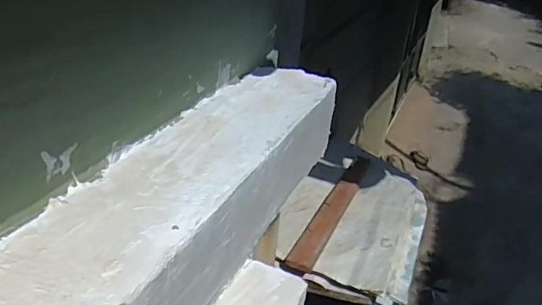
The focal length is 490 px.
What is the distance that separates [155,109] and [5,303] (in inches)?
7.12

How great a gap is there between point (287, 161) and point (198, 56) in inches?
4.50

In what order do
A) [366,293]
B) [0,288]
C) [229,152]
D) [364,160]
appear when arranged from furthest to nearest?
[364,160], [366,293], [229,152], [0,288]

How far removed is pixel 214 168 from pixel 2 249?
5.41 inches

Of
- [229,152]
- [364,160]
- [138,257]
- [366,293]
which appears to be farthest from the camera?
[364,160]

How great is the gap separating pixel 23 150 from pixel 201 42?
0.186 meters

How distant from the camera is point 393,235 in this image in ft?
3.743

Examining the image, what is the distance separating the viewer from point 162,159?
34.5 cm

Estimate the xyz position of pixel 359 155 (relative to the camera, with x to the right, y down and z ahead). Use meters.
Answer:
(0.266, 0.008, 1.476)

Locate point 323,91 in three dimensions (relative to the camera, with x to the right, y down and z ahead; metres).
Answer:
(0.051, -0.060, 0.482)

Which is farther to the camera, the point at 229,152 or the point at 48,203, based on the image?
the point at 229,152

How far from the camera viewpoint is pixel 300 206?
3.995 ft

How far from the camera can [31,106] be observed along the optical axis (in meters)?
0.261

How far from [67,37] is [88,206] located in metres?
0.098

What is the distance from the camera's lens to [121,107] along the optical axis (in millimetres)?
335

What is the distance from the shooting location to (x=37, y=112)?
266mm

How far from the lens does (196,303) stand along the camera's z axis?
12.29 inches

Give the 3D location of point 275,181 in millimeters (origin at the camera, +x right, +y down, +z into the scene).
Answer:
(4, 23, 402)

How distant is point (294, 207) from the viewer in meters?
1.199

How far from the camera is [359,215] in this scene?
4.009 ft

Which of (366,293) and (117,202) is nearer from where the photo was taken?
(117,202)

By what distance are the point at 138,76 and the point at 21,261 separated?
14.9 cm

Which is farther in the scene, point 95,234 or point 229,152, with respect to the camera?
point 229,152
